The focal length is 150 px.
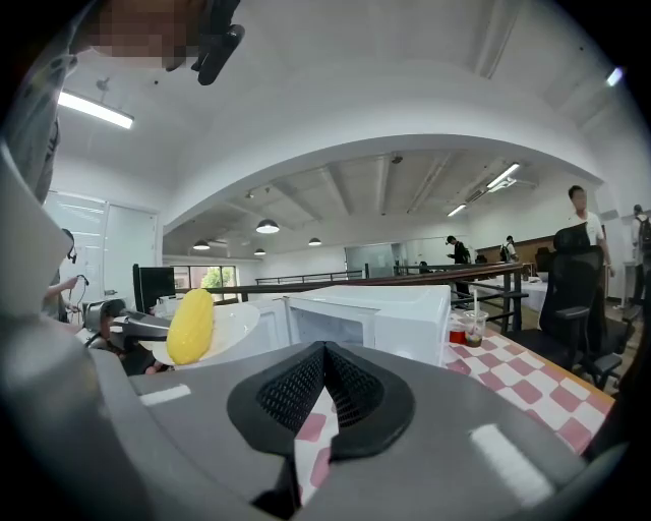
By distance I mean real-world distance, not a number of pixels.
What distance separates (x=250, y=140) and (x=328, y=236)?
12.926ft

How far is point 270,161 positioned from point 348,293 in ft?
5.111

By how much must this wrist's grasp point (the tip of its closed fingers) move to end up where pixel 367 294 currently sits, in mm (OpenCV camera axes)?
(112, 29, 273)

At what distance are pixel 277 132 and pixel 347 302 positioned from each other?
6.169 ft

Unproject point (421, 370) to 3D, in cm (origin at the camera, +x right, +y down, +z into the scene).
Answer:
(4.9, 5.6, 6.2)

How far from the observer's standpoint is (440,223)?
4385 mm

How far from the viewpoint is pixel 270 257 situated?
5.508 metres

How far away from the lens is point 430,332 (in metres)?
0.175

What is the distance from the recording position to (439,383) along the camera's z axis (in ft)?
0.160

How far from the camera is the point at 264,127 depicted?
53.91 inches

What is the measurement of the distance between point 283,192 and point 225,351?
409.0cm

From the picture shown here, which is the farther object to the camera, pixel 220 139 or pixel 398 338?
pixel 220 139

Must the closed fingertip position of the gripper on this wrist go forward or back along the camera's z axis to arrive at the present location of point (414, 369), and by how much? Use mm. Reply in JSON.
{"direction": "back", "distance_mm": 43}

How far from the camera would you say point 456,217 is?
4.235 m

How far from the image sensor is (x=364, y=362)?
77 mm

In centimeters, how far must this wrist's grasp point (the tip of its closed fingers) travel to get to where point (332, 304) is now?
23.7

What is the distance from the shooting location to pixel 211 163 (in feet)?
5.342

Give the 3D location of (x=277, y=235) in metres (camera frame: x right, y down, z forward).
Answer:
(-1.811, -0.991, 5.470)

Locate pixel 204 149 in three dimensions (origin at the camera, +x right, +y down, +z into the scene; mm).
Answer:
(-1883, -1762, 1685)

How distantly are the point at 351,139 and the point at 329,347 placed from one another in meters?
1.532

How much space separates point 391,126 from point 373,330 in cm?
159.7

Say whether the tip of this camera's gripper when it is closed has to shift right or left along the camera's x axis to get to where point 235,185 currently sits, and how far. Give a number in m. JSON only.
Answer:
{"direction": "left", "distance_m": 1.031}

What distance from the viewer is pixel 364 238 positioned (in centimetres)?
494.2

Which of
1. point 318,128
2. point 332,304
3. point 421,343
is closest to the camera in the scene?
point 421,343

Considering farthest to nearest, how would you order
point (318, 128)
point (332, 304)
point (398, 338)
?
point (318, 128) → point (332, 304) → point (398, 338)

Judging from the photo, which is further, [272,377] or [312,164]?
[312,164]

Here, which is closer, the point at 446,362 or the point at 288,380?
the point at 288,380
